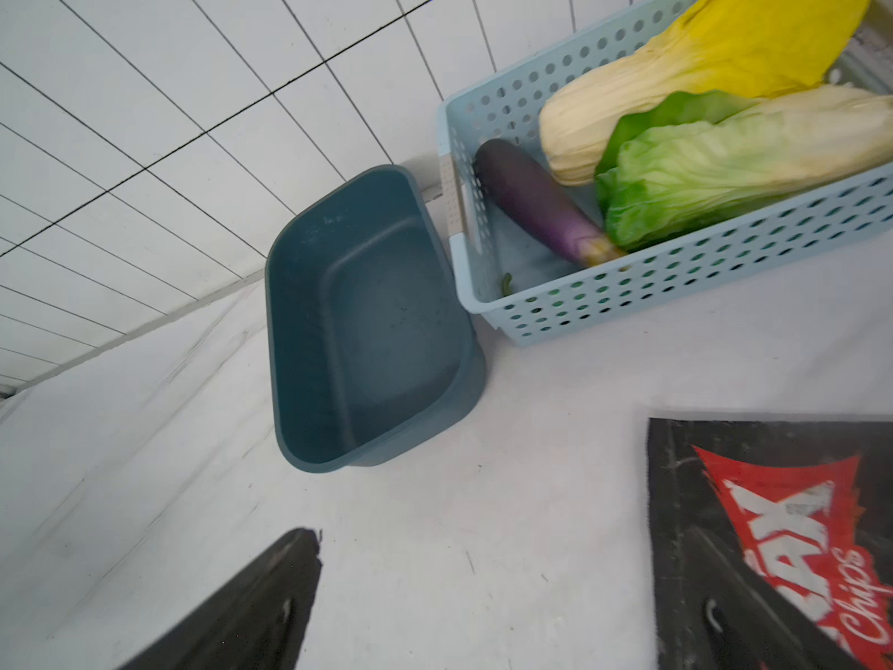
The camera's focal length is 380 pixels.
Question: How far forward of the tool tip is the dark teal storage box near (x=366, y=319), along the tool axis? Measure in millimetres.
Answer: The approach-axis offset between the TCP and the dark teal storage box near (x=366, y=319) is 282 millimetres.

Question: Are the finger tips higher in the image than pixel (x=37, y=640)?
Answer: Yes.

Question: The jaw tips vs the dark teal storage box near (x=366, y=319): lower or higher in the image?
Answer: The jaw tips are lower in the image.

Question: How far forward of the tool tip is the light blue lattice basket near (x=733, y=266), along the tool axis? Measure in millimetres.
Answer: The approach-axis offset between the TCP and the light blue lattice basket near (x=733, y=266) is 179 millimetres.

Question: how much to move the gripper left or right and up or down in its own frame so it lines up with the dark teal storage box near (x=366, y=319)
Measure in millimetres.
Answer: The in-plane displacement from the gripper axis to the dark teal storage box near (x=366, y=319) amounts to 138 millimetres to the left and 68 millimetres down.

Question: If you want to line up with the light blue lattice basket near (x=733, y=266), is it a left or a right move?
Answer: In this image, the light blue lattice basket near (x=733, y=266) sits on the gripper's right.

